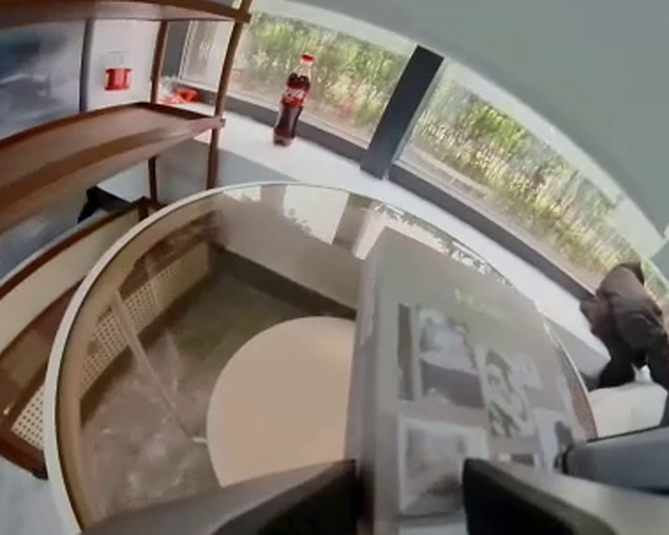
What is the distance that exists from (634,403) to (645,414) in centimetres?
5.3

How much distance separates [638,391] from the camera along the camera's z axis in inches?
14.97

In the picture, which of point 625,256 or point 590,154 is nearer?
point 590,154

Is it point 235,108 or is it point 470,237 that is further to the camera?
point 235,108

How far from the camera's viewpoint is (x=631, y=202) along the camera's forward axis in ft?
1.502

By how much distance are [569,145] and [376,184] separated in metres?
0.572

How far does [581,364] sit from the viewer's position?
20.21 inches

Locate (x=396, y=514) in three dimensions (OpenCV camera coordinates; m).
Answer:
(0.020, 0.102, 0.079)

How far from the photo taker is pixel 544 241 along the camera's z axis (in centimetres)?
74.4

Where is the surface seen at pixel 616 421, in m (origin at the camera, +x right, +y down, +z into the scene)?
(0.695, 0.358, 0.344)

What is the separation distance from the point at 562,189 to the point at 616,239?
0.296 m

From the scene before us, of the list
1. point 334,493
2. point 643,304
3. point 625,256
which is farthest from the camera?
point 625,256

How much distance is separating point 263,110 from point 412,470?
3.310 ft

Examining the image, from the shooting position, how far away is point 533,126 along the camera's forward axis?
59.7 cm

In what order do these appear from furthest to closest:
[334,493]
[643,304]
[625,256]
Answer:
[625,256]
[643,304]
[334,493]

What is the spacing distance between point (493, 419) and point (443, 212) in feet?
2.477

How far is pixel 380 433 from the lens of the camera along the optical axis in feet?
0.322

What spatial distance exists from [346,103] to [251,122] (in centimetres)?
29.8

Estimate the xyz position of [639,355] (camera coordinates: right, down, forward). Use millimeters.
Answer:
(903, 216, 431)

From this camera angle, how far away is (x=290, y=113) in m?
0.690

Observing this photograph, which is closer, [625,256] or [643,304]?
[643,304]

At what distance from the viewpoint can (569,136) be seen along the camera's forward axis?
0.482m

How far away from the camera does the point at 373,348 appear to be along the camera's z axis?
124 millimetres
